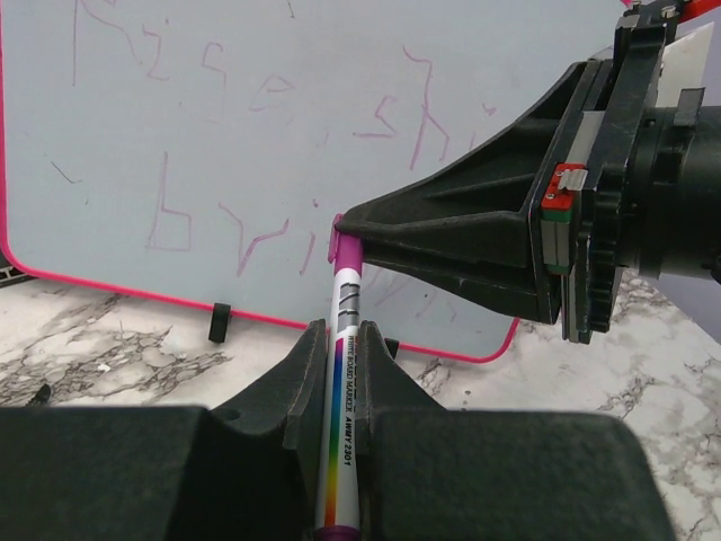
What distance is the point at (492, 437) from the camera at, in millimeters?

35 mm

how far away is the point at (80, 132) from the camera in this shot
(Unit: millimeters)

307 mm

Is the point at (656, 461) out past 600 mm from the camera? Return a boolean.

false

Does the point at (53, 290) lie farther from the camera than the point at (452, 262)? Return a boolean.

true

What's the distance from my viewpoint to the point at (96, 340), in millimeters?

340 mm

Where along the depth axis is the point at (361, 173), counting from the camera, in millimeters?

329 mm

